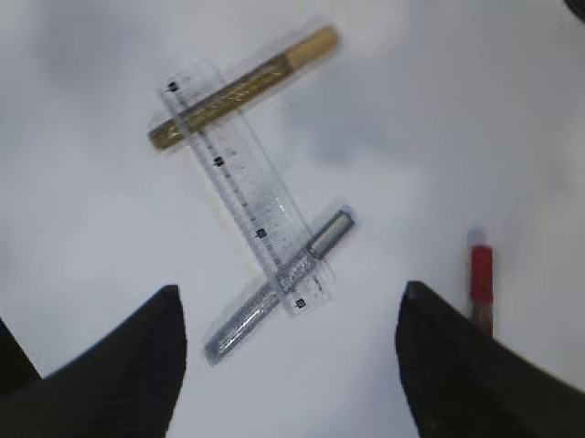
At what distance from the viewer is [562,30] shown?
0.270 metres

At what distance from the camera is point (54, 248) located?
0.963 feet

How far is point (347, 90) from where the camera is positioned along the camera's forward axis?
0.908 ft

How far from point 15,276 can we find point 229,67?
0.640 feet

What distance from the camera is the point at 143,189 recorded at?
0.287 metres

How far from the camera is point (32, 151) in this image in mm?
286

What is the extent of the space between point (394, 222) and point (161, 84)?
0.557 feet

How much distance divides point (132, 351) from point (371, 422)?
0.262 metres

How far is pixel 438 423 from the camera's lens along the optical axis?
0.094 meters

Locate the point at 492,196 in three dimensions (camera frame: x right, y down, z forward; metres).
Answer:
(0.124, -0.003, 0.282)

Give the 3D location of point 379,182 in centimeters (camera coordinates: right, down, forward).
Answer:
(5.4, -1.2, 28.3)

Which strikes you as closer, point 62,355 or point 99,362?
point 99,362

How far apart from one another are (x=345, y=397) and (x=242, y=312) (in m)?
0.091

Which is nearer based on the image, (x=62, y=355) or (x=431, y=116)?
(x=431, y=116)

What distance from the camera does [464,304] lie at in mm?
291

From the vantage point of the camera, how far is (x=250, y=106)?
0.917 ft

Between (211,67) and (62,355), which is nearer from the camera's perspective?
(211,67)
